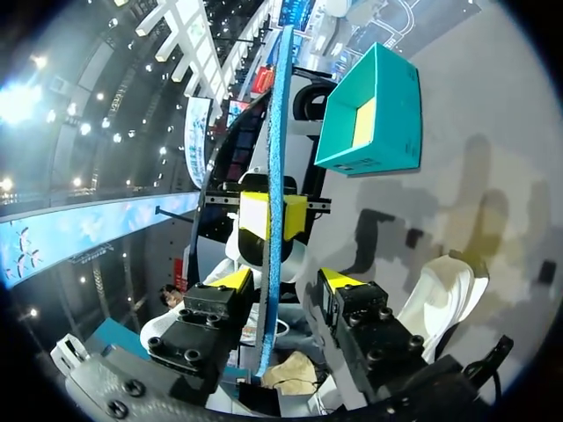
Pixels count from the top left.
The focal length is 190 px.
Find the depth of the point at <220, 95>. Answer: 625.4 centimeters
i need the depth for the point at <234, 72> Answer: 616.6 centimeters
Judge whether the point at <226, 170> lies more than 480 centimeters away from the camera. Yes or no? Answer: no
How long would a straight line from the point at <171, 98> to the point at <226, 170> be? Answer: 513.0 centimeters
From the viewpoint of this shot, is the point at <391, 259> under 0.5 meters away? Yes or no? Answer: yes
